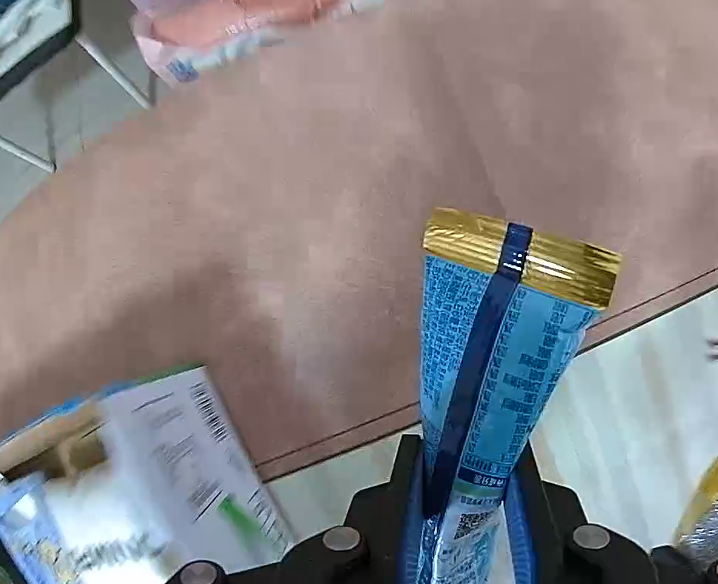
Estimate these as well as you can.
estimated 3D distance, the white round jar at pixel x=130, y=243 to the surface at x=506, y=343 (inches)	No white round jar in this image
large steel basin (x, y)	Not in view
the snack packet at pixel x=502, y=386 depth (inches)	3.3
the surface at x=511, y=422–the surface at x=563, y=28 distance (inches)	10.3
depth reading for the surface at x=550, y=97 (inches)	9.5
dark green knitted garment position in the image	No dark green knitted garment in this image
